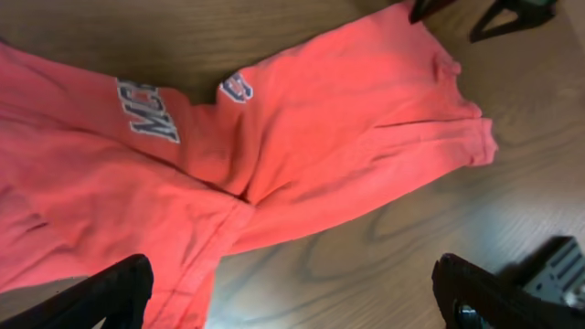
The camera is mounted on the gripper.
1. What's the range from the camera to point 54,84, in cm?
about 26.4cm
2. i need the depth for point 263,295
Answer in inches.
about 12.1in
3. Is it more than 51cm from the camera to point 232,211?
no
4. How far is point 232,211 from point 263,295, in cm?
about 9.8cm
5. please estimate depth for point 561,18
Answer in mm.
about 665mm
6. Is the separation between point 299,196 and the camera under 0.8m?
yes
